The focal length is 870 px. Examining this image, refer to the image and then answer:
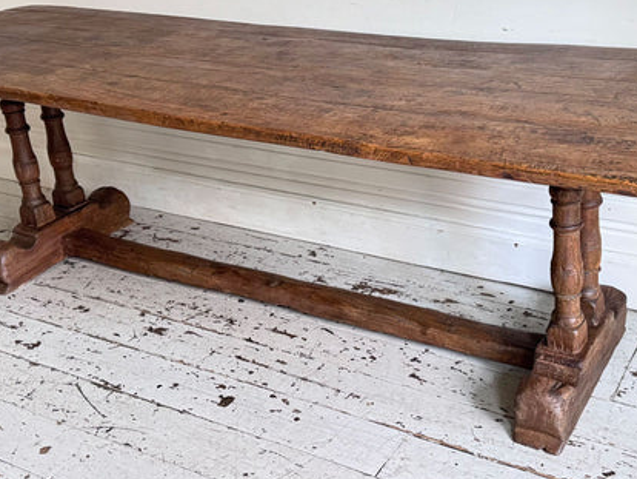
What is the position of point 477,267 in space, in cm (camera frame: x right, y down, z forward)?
(48, 8, 260)

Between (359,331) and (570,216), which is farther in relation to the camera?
(359,331)

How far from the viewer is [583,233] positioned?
1.97 meters

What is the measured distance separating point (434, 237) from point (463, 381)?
0.61 meters

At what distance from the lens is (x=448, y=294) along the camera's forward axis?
99.3 inches

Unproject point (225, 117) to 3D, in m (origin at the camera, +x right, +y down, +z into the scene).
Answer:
(-0.20, -0.26, 1.85)

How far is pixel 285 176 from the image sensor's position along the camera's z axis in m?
2.86

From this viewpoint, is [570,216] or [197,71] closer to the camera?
[570,216]

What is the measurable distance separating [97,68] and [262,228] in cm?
91

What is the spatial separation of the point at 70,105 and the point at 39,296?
0.82 metres

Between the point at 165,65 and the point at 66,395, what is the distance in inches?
34.1

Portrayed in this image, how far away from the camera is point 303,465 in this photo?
1.91 metres

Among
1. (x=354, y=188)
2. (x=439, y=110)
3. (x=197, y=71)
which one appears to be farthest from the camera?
(x=354, y=188)

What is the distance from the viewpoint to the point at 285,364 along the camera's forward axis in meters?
2.26

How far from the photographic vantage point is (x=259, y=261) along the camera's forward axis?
2783 mm

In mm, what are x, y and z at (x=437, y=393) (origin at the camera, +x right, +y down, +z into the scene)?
(291, 373, 2104)

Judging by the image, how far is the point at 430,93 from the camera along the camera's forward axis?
1889 mm

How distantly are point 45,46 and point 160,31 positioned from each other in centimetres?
33

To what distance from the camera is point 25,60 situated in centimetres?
237

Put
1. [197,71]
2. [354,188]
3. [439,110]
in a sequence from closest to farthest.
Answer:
1. [439,110]
2. [197,71]
3. [354,188]

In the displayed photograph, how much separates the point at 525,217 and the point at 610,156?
0.98m

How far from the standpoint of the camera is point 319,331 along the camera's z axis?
2384 mm

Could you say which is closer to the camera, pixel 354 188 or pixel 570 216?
pixel 570 216
